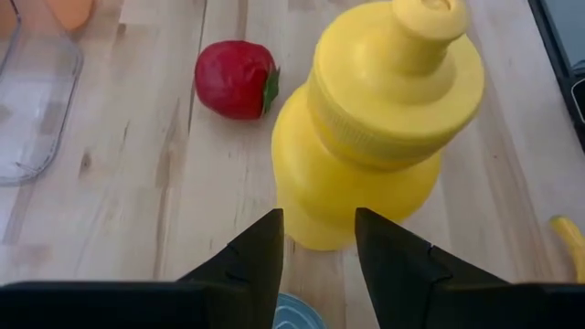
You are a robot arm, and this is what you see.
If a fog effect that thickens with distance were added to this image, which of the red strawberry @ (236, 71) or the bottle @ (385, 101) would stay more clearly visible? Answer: The bottle.
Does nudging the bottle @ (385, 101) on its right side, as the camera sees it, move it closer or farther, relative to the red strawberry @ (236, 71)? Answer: Closer.
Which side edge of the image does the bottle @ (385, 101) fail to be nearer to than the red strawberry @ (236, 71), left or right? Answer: Left.
